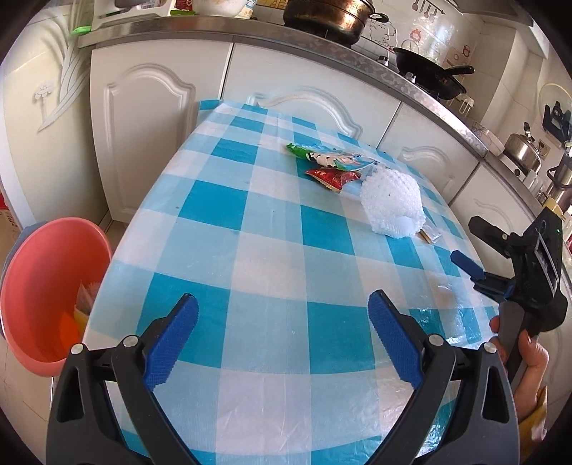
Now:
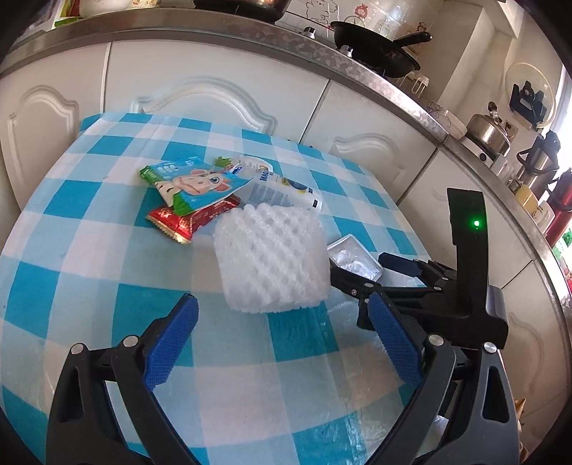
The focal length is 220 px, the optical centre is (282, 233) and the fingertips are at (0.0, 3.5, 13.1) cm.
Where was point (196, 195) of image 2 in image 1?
[345, 164]
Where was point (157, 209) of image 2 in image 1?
[313, 170]
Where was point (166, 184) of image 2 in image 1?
[321, 154]
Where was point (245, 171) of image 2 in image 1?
[364, 157]
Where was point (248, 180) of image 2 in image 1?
[369, 163]
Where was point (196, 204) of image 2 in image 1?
[347, 168]
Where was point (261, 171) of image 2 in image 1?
[373, 159]
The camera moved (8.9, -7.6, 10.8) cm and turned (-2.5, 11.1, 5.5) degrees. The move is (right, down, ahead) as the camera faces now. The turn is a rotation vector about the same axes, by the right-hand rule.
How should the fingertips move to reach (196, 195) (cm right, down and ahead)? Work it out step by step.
Same point in image 1: (345, 164)
Lens distortion: too large to triangulate
Estimated depth ~ 16.4 cm
Right of the camera ~ -6.9 cm
Down from the camera ~ -3.0 cm
Offset = (right, down, depth) - fingertips = (-6.9, -3.0, 16.4) - (0.0, 3.5, 13.1) = (-6.9, -6.5, 3.3) cm
Between the fingers? no
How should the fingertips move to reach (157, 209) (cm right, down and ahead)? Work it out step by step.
Same point in image 1: (313, 170)
Lens distortion: too large to triangulate
Estimated depth ~ 17.4 cm
Right of the camera ~ -11.2 cm
Down from the camera ~ -2.1 cm
Offset = (right, down, depth) - fingertips = (-11.2, -2.1, 17.4) - (0.0, 3.5, 13.1) = (-11.2, -5.6, 4.3) cm
Between the fingers? no
